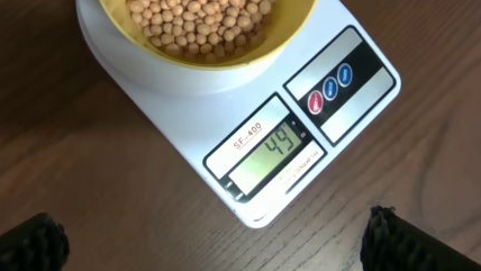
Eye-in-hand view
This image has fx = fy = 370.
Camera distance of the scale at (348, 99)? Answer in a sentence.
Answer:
Its depth is about 25.2 cm.
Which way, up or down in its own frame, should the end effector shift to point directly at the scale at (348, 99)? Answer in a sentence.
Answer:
The gripper should go down.
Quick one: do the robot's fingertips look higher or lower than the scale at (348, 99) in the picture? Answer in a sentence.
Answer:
In the picture, the robot's fingertips appear lower than the scale at (348, 99).
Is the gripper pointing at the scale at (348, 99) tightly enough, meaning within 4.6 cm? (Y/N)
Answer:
N.
